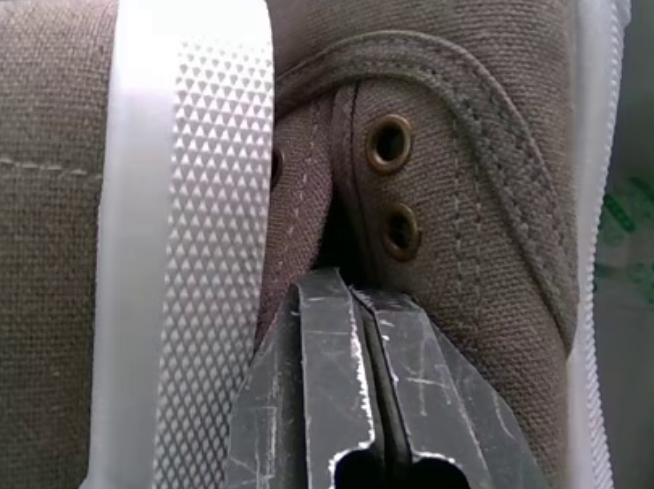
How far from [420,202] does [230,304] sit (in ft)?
0.107

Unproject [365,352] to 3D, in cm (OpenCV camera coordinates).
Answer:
(0.5, 1.3, 7.5)

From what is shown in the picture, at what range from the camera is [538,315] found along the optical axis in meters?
0.095

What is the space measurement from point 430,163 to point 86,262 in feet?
0.171

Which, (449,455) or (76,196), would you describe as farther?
(76,196)

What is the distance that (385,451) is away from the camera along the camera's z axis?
6.3 centimetres

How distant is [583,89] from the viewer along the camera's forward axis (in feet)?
0.349

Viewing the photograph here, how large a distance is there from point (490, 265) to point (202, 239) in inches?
1.69

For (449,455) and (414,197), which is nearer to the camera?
(449,455)

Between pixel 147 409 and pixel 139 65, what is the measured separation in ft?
0.144

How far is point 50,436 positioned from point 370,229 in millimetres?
55

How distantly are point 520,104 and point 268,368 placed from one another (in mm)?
59

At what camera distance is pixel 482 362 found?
9.4cm

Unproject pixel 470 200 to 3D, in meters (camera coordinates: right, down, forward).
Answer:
(0.022, -0.007, 0.098)

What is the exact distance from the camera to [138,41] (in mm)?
81

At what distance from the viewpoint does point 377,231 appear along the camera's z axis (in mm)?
100

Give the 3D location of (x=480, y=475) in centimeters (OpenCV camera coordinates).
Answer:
(1.5, 2.2, 6.0)

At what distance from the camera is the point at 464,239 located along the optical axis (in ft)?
0.317

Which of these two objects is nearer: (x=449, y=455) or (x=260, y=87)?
(x=449, y=455)

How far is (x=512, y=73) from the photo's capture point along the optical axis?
102 mm

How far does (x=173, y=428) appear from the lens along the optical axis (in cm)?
8.2
